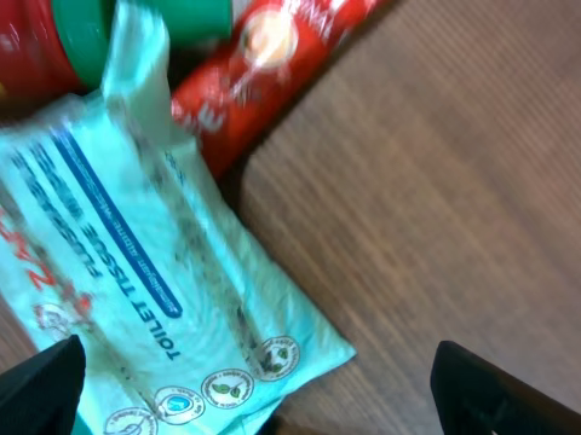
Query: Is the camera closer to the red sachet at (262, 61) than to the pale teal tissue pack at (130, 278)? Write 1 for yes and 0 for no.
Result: 0
